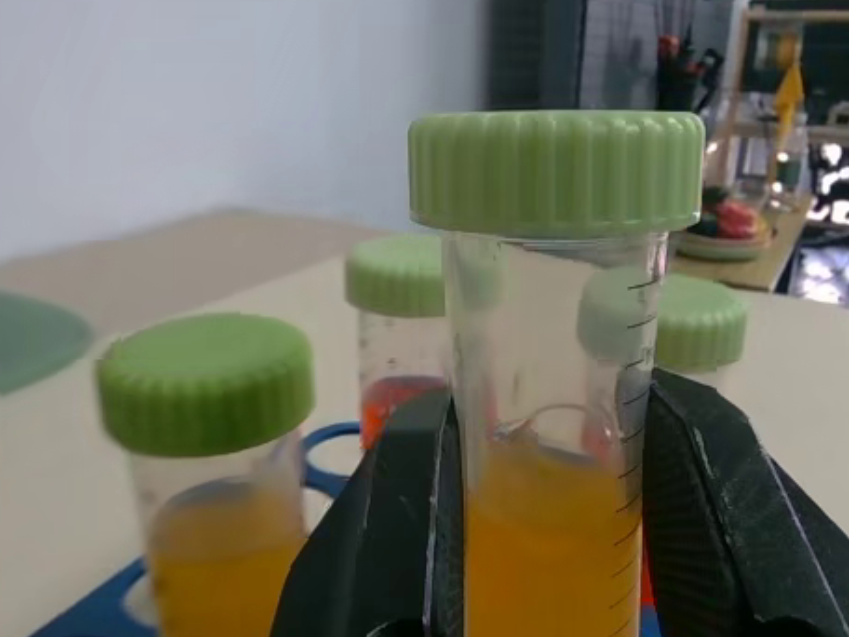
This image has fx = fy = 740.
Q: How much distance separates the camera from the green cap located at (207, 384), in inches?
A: Depth: 4.7 inches.
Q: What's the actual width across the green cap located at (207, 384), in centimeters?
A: About 3.4 centimeters across.
